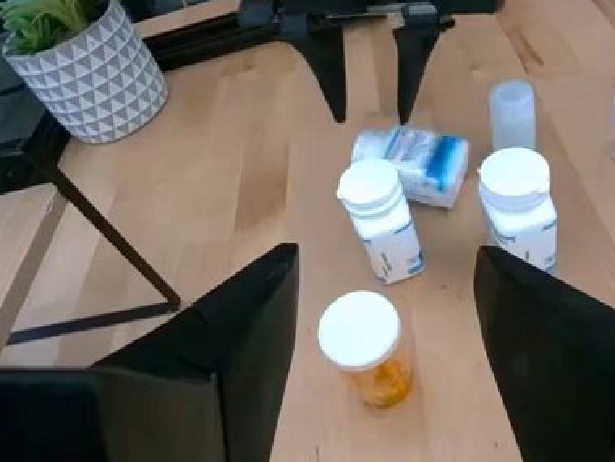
1. Is 9.9 centimeters more than the distance from the fingertips to the orange bottle at 363,346? Answer yes or no.
no
